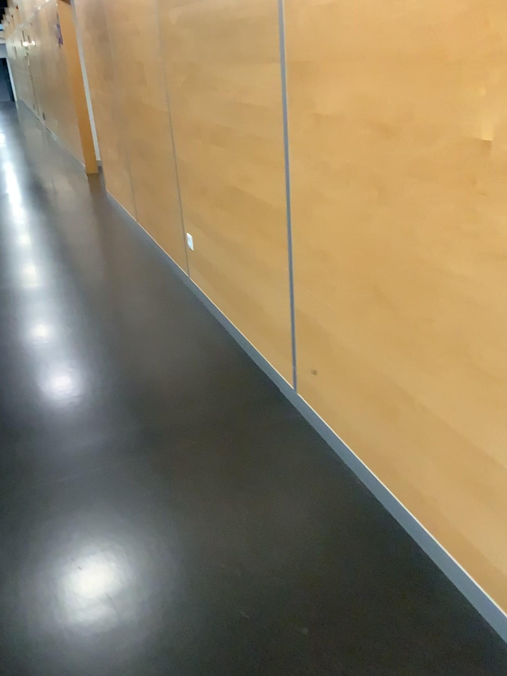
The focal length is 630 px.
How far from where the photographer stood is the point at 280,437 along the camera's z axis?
2.44 m

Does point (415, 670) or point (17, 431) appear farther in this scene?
point (17, 431)

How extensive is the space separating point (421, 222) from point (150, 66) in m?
2.80

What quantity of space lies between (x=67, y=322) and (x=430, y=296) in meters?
2.56

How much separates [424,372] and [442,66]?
0.75m

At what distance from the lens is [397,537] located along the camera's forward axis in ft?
6.22

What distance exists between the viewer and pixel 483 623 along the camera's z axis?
1588 mm

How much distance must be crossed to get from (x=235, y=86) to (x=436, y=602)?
78.8 inches

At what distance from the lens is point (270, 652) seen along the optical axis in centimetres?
157

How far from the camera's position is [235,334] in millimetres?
3279

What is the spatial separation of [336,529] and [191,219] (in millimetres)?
2181

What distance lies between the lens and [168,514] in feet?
6.77

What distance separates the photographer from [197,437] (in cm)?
248

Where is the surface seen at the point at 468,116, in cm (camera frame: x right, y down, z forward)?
(45, -46, 130)

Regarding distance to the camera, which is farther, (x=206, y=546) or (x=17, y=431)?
(x=17, y=431)

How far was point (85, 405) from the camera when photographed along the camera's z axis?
8.99 feet

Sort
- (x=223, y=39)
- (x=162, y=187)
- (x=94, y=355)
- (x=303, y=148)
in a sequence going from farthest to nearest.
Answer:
(x=162, y=187)
(x=94, y=355)
(x=223, y=39)
(x=303, y=148)

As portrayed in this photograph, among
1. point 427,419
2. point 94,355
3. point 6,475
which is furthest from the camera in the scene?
point 94,355

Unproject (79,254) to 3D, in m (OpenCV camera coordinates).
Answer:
(-1.36, -0.65, 4.87)

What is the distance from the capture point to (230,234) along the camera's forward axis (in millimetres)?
2996

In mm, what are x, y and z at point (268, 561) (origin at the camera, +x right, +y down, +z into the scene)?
(44, 662, 1849)

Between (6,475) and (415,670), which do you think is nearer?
(415,670)

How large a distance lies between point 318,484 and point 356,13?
1.45 m
